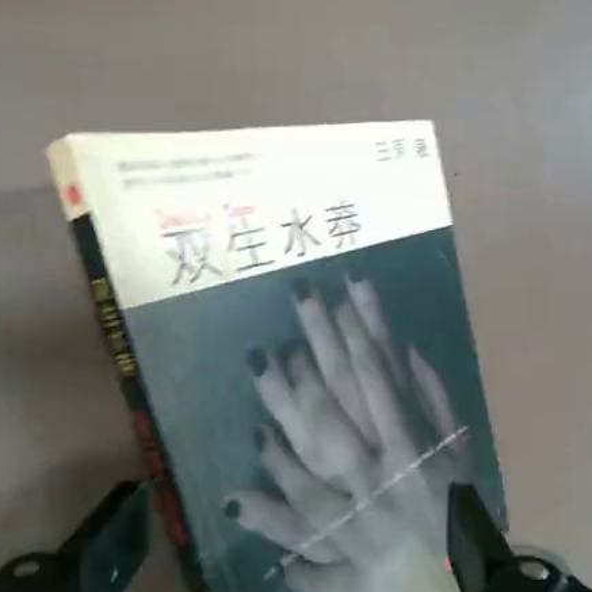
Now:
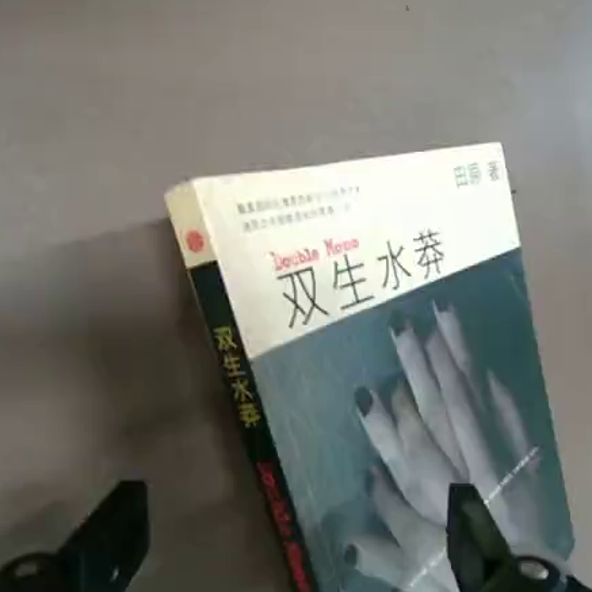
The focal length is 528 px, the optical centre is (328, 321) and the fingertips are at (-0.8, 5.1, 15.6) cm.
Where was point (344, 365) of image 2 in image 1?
[236, 326]
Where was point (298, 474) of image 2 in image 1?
[175, 425]
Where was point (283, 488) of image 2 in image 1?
[157, 437]
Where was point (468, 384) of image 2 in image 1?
[383, 355]
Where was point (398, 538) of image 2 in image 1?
[291, 499]
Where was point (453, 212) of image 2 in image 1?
[372, 184]
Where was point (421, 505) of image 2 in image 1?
[321, 469]
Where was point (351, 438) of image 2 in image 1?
[240, 396]
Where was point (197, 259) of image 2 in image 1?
[75, 212]
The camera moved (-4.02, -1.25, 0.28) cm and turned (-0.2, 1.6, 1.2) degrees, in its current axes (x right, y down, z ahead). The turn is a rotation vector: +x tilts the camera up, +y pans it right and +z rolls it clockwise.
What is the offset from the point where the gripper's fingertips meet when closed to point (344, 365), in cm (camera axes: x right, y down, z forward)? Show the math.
Match in image 1: (236, 326)
Lens distortion: small
Without the rotation = (236, 326) rotated by (0.2, -1.6, -1.2) degrees = (221, 326)
Parallax in x = 221 - 344 = -123 px
Pixels from centre = 221 - 328 = -107 px
Depth = (focal length * move right - pixels from centre * move ahead) / parallax = (528 * (-4.02) - (-107) * 0.28) / (-123) = (-2122.56 - (-29.96)) / (-123) = -2092.6 / (-123) = 17.0 cm
Right of the camera = (x - centre x) * depth / focal length = (344 - 328) * 17.0 / 528 = 0.5 cm
Down from the camera = (y - centre y) * depth / focal length = (365 - 321) * 17.0 / 528 = 1.4 cm
From the fingertips = (right, down, depth) - fingertips = (0.5, 1.4, 17.0) - (-0.8, 5.1, 15.6) = (1.3, -3.7, 1.4) cm
Between the fingers? no
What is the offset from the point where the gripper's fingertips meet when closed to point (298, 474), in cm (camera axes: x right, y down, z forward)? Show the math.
Match in image 1: (175, 425)
Lens distortion: small
Without the rotation = (175, 425) rotated by (0.2, -1.6, -1.2) degrees = (161, 427)
Parallax in x = 161 - 298 = -137 px
Pixels from centre = 161 - 328 = -167 px
Depth = (focal length * move right - pixels from centre * move ahead) / parallax = (528 * (-4.02) - (-167) * 0.28) / (-137) = (-2122.56 - (-46.76)) / (-137) = -2075.8 / (-137) = 15.2 cm
Right of the camera = (x - centre x) * depth / focal length = (298 - 328) * 15.2 / 528 = -0.9 cm
Down from the camera = (y - centre y) * depth / focal length = (474 - 321) * 15.2 / 528 = 4.4 cm
From the fingertips = (right, down, depth) - fingertips = (-0.9, 4.4, 15.2) - (-0.8, 5.1, 15.6) = (-0.1, -0.7, -0.4) cm
Between the fingers? yes
